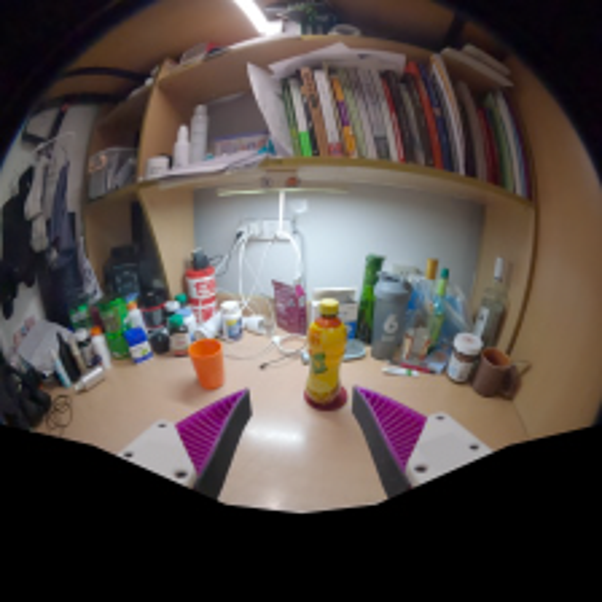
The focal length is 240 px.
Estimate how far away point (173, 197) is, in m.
0.594
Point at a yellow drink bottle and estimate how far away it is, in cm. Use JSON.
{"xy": [326, 337], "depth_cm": 37.1}
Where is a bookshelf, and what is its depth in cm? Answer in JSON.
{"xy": [173, 227], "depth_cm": 62.9}
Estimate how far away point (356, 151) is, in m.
0.385
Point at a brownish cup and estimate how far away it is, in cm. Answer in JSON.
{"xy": [495, 372], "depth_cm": 37.3}
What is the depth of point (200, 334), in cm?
61.1
